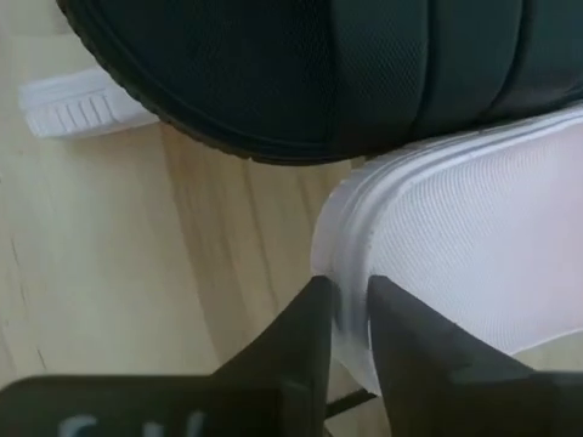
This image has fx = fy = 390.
Prompt: How much depth separates pixel 355,300 from pixel 535,355? In inches, please. Round it. Tell me briefly.
Response: By about 9 inches.

Prompt: What distance separates pixel 526,101 from pixel 56,44? In inches, please. Round it. Tell me briefly.
Response: About 10 inches apart.

Prompt: Range to pixel 56,44? In inches, please. Round it. Tell me briefly.
Response: Maybe 10 inches.

Prompt: I want to know how far pixel 526,101 is from the camera. In inches, please. Round it. Tell me briefly.
Response: 5 inches, roughly.

